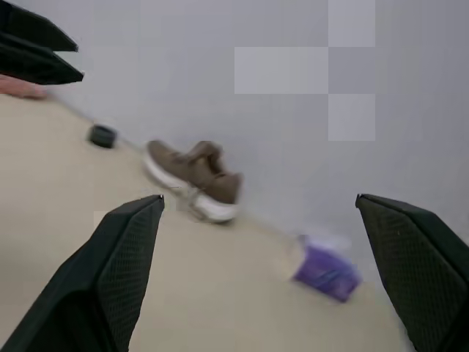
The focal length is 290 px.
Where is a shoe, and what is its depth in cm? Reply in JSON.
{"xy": [207, 182], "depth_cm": 56.8}
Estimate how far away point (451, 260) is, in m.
0.061
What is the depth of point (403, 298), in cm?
7.7
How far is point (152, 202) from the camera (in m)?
0.093
